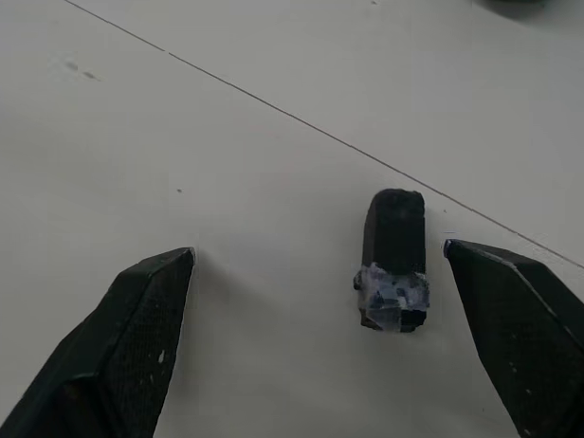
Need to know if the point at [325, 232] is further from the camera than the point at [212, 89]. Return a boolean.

false

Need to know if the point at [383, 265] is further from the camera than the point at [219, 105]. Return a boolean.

false

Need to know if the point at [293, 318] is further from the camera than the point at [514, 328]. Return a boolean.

true

